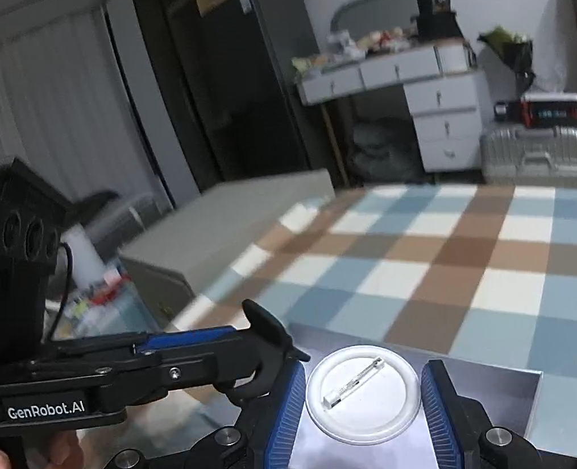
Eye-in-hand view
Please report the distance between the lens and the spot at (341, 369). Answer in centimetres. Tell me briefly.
That's 12 centimeters.

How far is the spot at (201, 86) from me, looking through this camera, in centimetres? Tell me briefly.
Depth: 236 centimeters.

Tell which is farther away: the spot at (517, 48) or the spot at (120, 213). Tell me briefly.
The spot at (120, 213) lies farther out.

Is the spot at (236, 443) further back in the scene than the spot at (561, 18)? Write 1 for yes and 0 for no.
0

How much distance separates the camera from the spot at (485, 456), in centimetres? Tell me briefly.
Somewhere near 6 centimeters.

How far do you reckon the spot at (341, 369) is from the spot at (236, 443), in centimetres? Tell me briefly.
About 6 centimeters apart.

